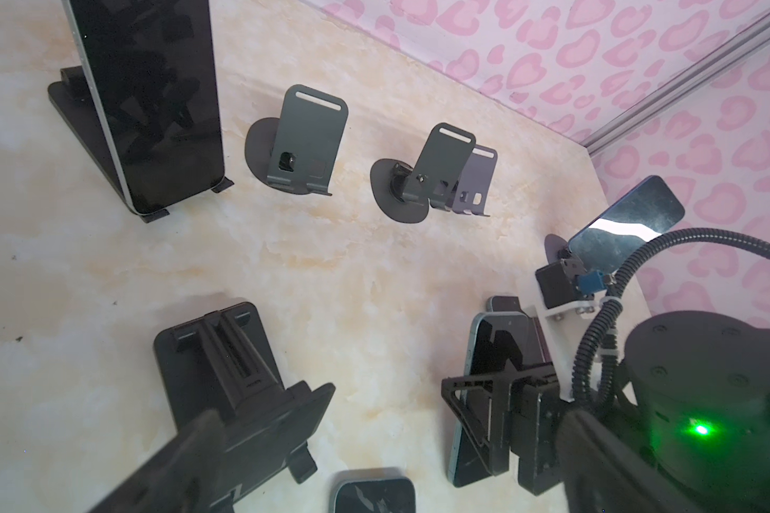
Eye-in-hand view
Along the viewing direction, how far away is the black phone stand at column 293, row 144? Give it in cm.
~30.9 centimetres

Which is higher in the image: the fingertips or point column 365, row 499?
the fingertips

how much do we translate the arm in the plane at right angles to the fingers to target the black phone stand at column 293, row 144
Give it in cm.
8.1 centimetres to the left; 1.1 centimetres up

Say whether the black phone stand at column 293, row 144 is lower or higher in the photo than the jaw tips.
higher

